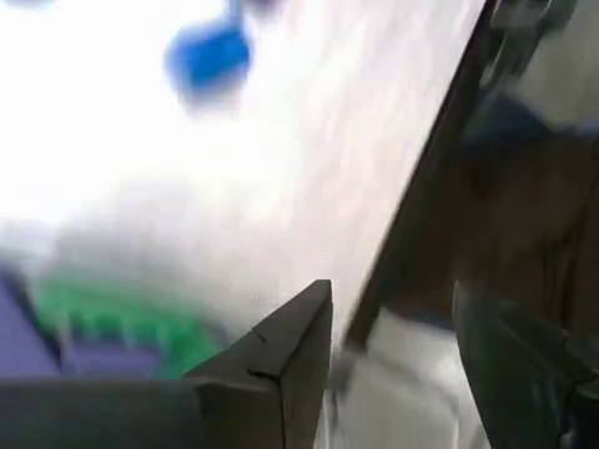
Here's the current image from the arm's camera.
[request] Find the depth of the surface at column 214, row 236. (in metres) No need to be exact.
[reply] 0.23
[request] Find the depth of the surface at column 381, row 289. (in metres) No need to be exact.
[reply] 0.29
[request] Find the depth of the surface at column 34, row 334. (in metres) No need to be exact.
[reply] 0.18
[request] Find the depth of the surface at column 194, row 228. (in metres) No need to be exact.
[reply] 0.22
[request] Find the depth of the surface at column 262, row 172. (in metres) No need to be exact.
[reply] 0.23
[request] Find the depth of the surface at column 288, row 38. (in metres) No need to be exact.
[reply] 0.23
